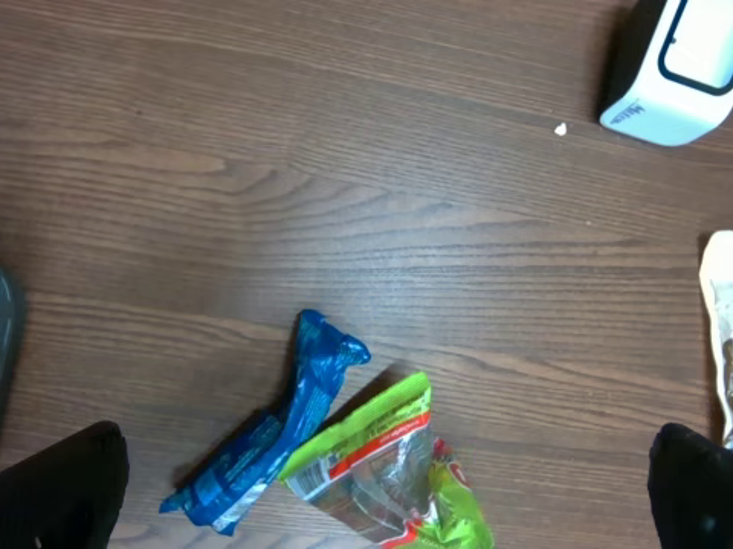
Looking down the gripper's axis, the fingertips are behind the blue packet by 6.6 in.
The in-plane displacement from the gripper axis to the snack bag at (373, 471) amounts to 0.3 in to the left and 8.0 in down.
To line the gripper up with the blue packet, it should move 4.5 in to the left and 8.5 in down.
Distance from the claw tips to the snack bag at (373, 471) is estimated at 10.6 in.
